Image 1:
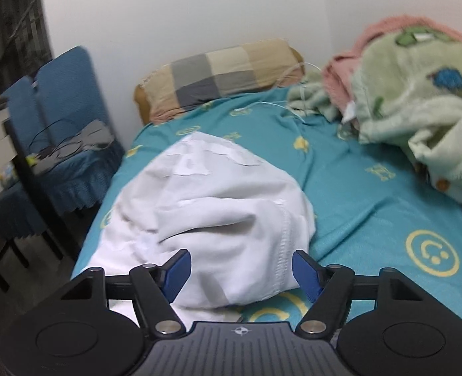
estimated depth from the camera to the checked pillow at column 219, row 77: 96.0 centimetres.
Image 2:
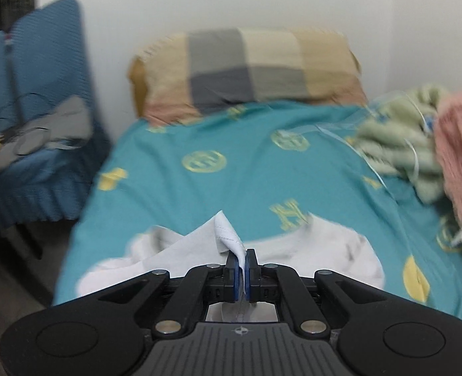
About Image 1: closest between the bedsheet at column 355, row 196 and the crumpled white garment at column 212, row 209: The crumpled white garment.
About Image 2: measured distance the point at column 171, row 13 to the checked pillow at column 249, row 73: 42.7 centimetres.
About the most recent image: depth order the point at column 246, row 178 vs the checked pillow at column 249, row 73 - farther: The checked pillow at column 249, row 73.
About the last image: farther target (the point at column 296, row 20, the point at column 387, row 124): The point at column 296, row 20.
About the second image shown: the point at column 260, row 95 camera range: 60.7 centimetres.
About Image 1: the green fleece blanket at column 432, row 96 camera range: 24.8 centimetres.
